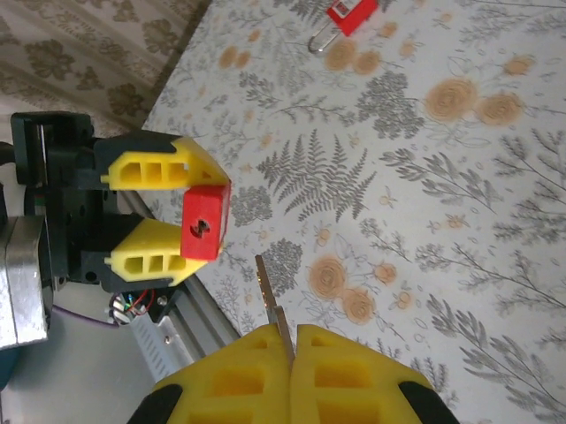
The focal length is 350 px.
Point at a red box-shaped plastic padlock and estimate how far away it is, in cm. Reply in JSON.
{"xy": [205, 202], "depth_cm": 18.1}
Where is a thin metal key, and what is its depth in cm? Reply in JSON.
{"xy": [276, 314], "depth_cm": 9.2}
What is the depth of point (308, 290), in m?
0.34
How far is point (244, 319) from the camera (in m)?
0.38
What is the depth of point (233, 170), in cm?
45.4
